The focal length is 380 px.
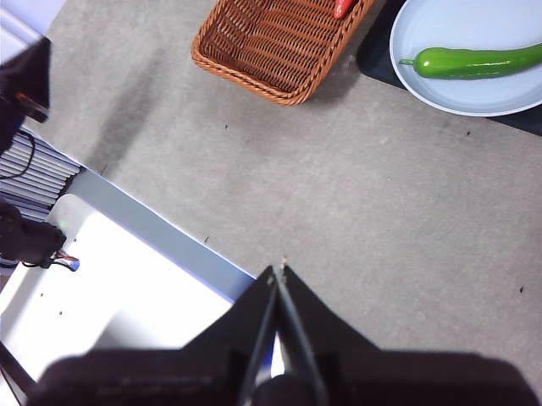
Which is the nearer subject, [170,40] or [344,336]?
[344,336]

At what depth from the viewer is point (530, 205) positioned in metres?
0.37

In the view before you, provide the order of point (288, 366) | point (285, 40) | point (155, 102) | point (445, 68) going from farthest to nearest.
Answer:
point (155, 102) → point (285, 40) → point (445, 68) → point (288, 366)

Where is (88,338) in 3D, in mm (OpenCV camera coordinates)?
(-252, 183, 511)

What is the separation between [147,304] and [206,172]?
0.624 feet

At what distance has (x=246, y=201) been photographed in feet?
1.60

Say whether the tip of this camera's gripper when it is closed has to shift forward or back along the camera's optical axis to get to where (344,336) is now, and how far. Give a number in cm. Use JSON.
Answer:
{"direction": "back", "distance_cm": 3.9}

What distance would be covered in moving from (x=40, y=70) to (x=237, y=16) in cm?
25.7

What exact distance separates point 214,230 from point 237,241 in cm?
3.7

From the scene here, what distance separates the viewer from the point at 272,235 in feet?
1.52

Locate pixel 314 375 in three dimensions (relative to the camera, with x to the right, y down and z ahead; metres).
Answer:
(0.007, 0.034, 0.074)

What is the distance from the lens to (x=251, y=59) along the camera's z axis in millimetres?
533

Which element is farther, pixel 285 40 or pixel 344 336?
pixel 285 40

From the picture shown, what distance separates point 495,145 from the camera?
0.40 metres

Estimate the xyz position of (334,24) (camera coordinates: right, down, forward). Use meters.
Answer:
(0.072, -0.229, 0.492)

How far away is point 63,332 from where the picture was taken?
52.8 cm

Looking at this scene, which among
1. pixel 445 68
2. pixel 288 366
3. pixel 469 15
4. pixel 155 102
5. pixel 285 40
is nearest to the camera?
pixel 288 366

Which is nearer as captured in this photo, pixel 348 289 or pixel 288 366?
pixel 288 366

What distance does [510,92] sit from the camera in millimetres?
395

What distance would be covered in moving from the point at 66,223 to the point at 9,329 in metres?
0.17

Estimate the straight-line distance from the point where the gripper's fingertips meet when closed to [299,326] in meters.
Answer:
0.04

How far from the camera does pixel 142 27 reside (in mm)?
645

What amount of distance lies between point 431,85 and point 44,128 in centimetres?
62.6

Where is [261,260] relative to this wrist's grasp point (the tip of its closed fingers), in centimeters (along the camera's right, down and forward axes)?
(-2.1, 4.2, 33.5)

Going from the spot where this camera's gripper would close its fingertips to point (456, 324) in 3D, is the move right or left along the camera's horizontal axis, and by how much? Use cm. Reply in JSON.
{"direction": "right", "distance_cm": 17.0}

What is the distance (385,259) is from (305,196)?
119 millimetres

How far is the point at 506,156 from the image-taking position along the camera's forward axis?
0.39m
